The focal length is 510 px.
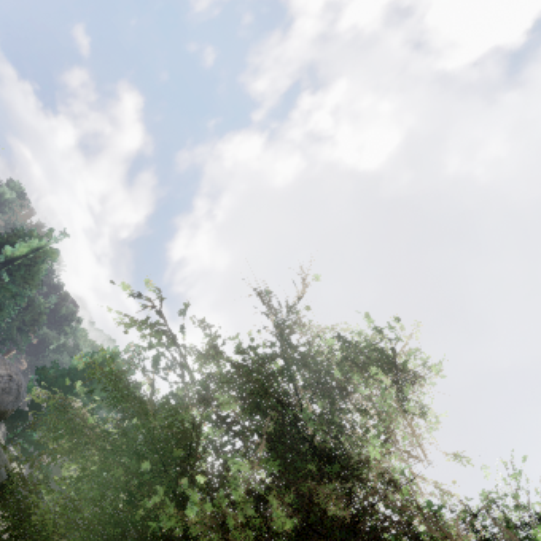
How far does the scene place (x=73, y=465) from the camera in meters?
6.82

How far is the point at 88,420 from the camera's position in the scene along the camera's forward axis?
587 centimetres

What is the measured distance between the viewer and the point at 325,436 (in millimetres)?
3917

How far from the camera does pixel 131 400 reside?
12.9 ft
